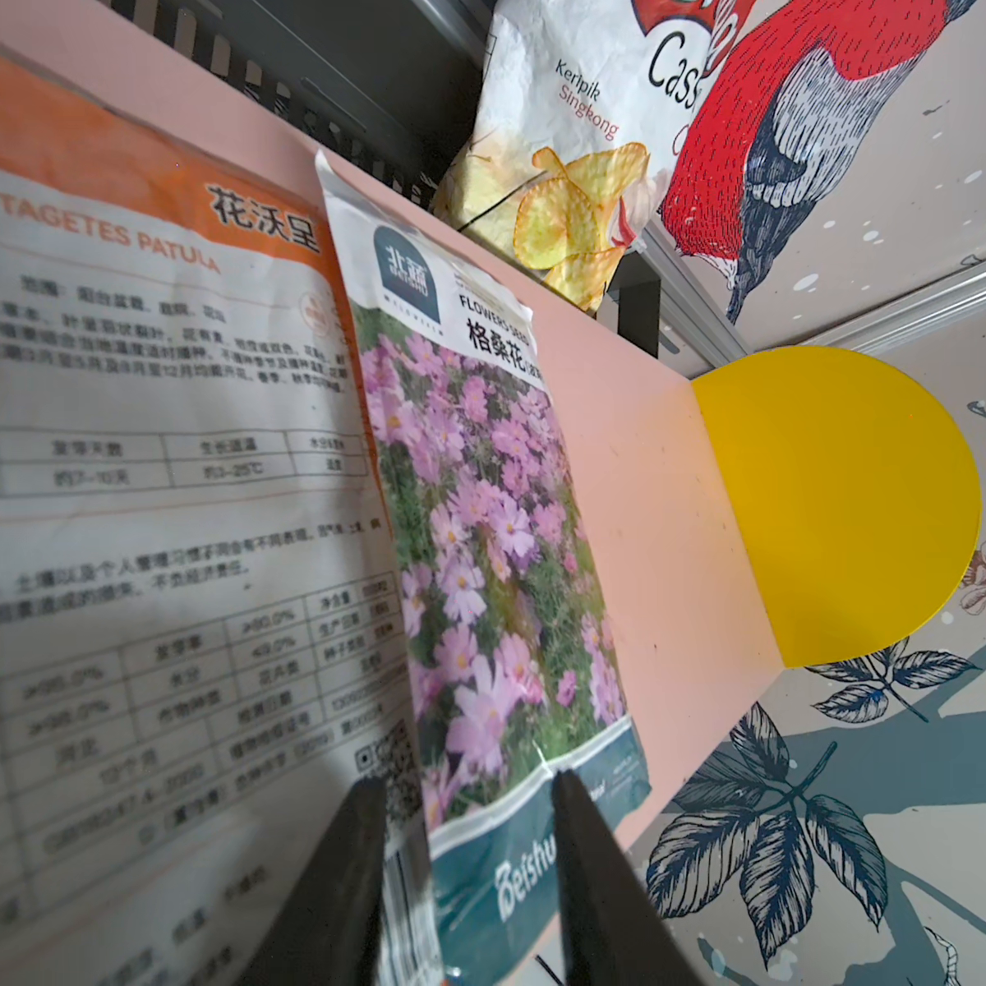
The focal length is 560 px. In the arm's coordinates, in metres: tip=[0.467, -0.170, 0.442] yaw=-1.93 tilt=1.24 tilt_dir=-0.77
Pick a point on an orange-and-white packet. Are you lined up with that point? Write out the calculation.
Orange-and-white packet: at (32, 428)
Where the gripper would land if lowered straight down: (412, 801)
Offset right in the picture ≈ -0.075 m
Offset up in the picture ≈ 0.039 m
Picture right, in the arm's axes = (cos(yaw), sin(yaw)) = (cos(-1.93), sin(-1.93)) = (-0.352, -0.936)
Picture up, in the arm's axes = (-sin(yaw), cos(yaw)) = (0.936, -0.352)
Move = offset right × picture right + offset up × picture up = -0.075 × (-0.352, -0.936) + 0.039 × (0.936, -0.352) = (0.063, 0.056) m
Target = tip + move = (0.467, -0.170) + (0.063, 0.056) = (0.530, -0.114) m
Distance to move = √(0.063² + 0.056²) = 0.084 m
Lined up (within 0.02 m)? 0.084 ≥ 0.02, so no
